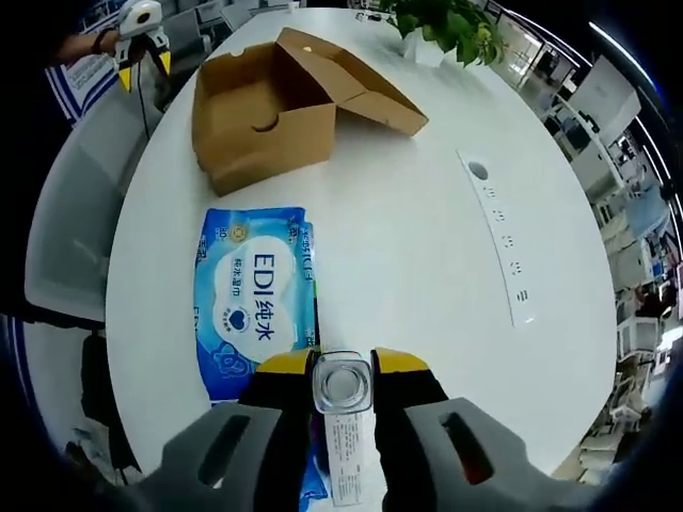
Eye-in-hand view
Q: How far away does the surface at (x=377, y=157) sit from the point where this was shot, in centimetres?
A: 29.0 centimetres.
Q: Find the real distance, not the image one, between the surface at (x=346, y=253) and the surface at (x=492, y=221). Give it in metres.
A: 0.224 metres.
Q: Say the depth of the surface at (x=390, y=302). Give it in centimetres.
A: 22.5 centimetres.
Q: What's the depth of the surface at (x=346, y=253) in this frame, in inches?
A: 9.4 inches.
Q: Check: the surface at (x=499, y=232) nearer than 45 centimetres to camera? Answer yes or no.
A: Yes.
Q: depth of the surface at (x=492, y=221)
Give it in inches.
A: 10.9 inches.
